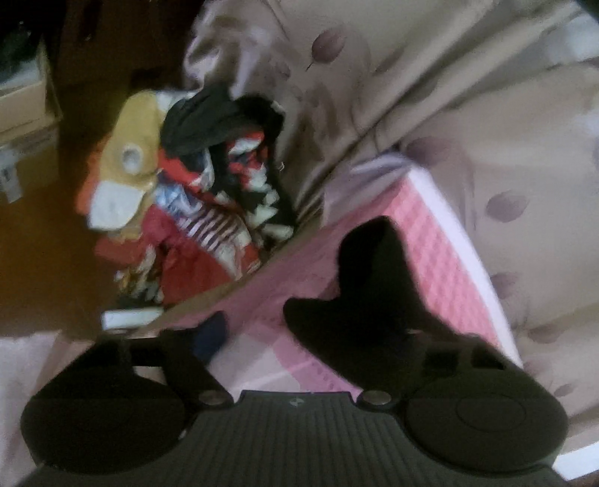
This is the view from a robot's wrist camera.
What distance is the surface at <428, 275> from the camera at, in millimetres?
265

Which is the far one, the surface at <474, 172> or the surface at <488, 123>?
surface at <474, 172>

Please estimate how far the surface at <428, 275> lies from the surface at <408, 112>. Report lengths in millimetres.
209

